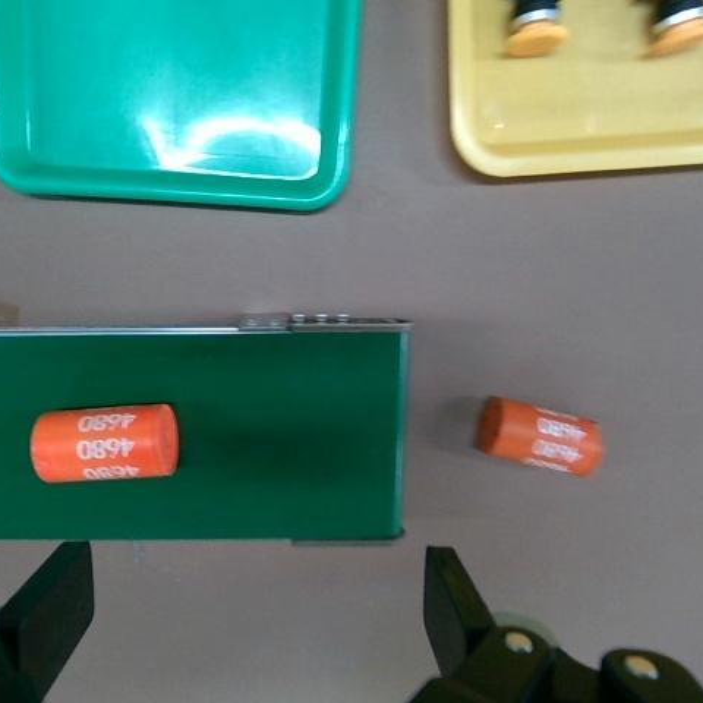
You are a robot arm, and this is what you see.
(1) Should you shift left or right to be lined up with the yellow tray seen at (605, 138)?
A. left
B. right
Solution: B.
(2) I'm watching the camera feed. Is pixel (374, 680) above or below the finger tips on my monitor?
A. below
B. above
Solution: A.
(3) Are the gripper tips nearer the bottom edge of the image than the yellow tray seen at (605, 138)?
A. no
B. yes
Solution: B.
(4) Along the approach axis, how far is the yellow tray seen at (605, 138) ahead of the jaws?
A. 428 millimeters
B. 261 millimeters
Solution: B.
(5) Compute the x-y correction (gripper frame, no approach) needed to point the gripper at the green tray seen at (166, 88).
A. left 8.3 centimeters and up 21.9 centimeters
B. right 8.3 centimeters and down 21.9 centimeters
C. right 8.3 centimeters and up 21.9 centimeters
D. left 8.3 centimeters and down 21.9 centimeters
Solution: A.
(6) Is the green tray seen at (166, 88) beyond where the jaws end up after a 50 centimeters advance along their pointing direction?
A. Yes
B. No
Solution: B.
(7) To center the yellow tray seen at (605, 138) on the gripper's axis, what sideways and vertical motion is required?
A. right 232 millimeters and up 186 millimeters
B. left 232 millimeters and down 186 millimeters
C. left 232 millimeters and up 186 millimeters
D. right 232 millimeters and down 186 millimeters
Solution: A.
